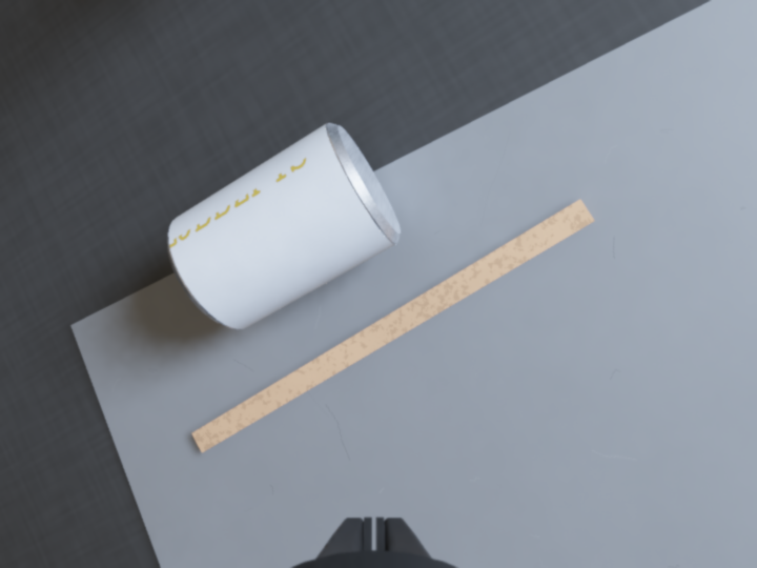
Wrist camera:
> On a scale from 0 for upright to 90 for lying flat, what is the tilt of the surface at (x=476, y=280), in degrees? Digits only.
90
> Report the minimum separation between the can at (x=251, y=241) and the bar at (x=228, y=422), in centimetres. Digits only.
3.7
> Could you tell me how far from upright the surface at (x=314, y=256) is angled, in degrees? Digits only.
43
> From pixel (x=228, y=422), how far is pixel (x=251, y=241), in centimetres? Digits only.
14.0
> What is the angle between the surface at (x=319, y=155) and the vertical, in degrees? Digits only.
68
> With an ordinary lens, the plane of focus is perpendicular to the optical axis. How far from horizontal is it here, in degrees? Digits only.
13
